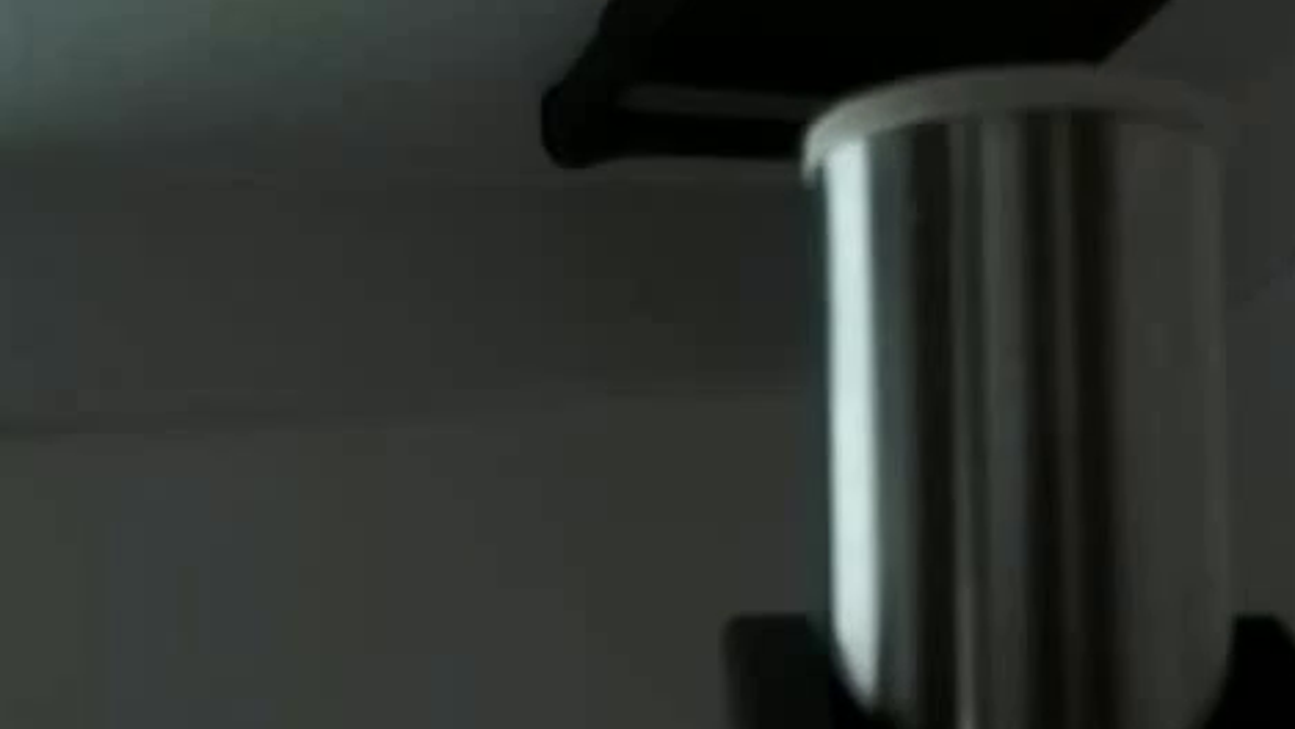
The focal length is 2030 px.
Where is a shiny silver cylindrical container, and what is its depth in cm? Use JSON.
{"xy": [1023, 335], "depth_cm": 14.4}
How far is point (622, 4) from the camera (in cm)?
76.4
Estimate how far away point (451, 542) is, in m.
0.84
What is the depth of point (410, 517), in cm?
83.5
